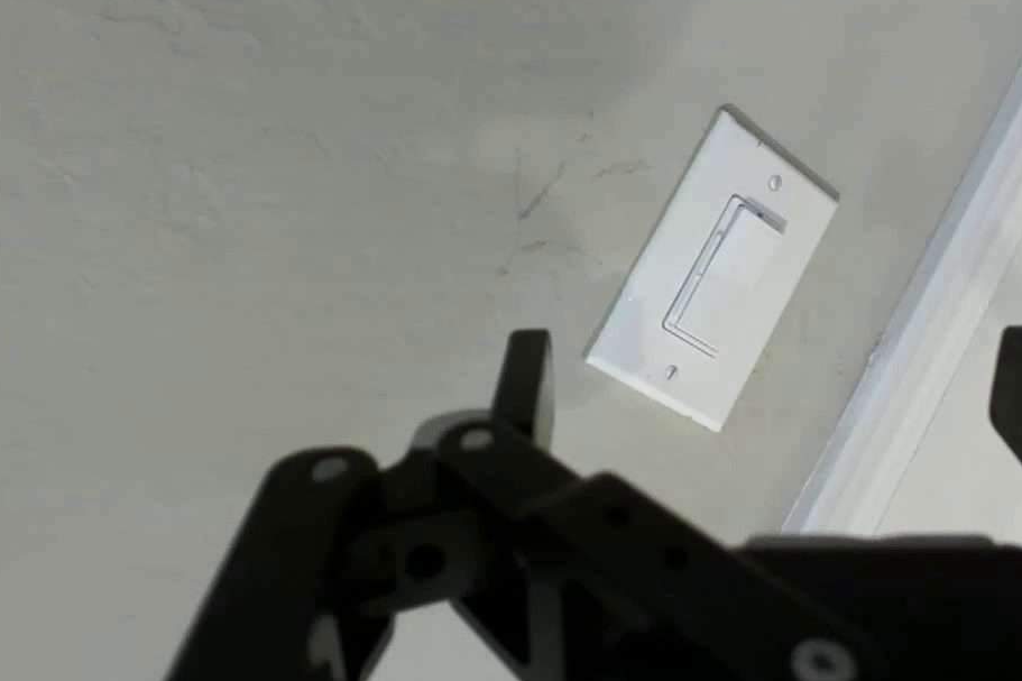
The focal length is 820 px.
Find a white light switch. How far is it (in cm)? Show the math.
Position in the image: (728, 272)
Edge pixels: (649, 397), (785, 150)
Size in pixels = √((785 − 649)² + (397 − 150)²) = 282 px
Physical size ≈ 12.5 cm
Distance = focal length × physical size ÷ size in pixels = 820 × 12.5 ÷ 282 = 36.3 cm
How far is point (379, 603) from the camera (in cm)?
11.2
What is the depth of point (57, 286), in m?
0.257
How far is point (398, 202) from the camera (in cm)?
30.0
